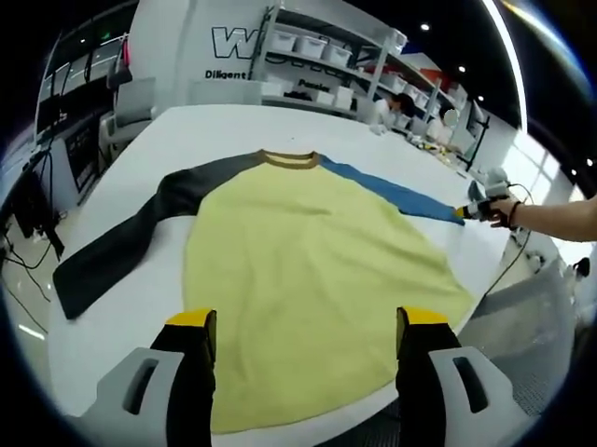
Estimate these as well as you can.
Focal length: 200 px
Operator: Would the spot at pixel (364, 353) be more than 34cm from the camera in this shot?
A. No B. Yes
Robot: A
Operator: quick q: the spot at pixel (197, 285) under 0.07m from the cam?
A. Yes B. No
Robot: B
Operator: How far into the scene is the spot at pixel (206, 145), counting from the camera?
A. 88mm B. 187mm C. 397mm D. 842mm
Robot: C
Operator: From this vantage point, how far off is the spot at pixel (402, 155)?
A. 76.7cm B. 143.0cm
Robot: A
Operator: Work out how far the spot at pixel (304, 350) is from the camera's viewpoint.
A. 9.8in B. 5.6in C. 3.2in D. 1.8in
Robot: B
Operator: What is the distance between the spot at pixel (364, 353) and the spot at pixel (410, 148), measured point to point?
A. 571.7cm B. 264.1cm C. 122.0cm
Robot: C
